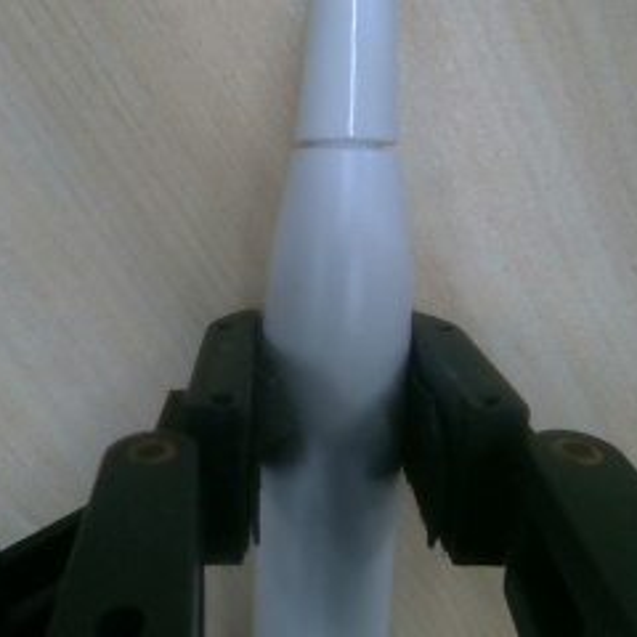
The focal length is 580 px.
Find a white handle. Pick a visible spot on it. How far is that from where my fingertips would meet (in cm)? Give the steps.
Where the fingertips would meet: pixel (320, 351), depth ≈ 11.2 cm
White handle: pixel (338, 330), depth ≈ 8.0 cm
Ahead = object depth - fingertip depth = 8.0 - 11.2 = -3.2 cm
Right of the fingertips ≈ 0.0 cm
Down from the fingertips ≈ -0.5 cm
Distance = sqrt(ahead^2 + right^2 + down^2) = sqrt((-3.2)^2 + 0.0^2 + (-0.5)^2) = 3.2 cm
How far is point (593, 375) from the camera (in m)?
0.12
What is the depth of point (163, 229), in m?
0.11
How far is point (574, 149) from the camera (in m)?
0.10
